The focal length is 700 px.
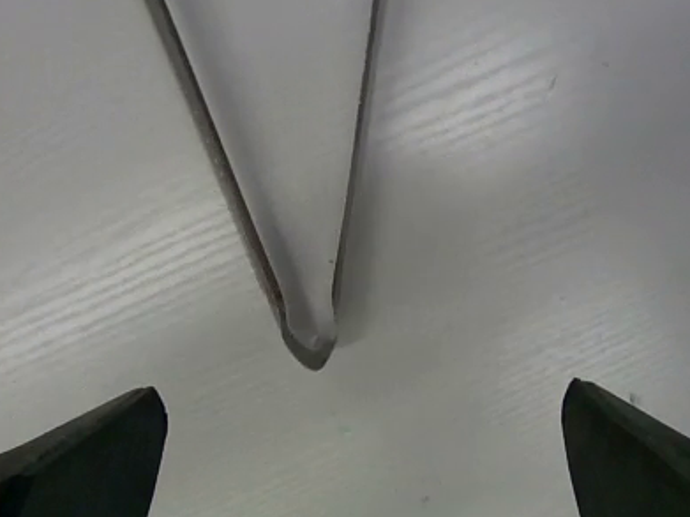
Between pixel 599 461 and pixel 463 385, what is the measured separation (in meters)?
0.143

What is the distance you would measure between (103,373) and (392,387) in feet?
0.369

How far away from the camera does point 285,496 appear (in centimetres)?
27.4

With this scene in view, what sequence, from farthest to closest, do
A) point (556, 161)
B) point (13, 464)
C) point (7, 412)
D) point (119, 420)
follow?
point (7, 412) → point (556, 161) → point (119, 420) → point (13, 464)

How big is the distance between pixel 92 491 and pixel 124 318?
164 mm

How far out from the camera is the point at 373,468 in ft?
0.886

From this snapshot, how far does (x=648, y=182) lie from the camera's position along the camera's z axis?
0.251 metres

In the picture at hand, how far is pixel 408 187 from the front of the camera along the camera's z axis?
258mm

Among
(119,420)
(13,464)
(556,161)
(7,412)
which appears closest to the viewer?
(13,464)

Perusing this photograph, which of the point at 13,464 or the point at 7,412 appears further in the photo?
the point at 7,412

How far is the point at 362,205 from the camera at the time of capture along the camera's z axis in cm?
26.0

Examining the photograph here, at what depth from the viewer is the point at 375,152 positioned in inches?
10.13

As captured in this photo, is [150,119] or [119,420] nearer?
[119,420]

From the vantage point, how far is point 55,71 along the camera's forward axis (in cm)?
26.2

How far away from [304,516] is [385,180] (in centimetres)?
13.6

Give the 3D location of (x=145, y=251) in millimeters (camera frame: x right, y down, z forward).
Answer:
(-74, -2, 267)

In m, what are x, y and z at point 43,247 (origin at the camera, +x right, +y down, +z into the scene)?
(-0.113, -0.004, 0.270)

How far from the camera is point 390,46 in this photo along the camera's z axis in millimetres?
253

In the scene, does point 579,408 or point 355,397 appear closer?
point 579,408

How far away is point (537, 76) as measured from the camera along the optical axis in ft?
0.821

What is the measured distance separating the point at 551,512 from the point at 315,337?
4.62 inches

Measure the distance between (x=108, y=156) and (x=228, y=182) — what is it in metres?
0.045

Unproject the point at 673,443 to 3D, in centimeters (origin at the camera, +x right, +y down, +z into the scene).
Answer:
(5.0, 2.8, 10.1)
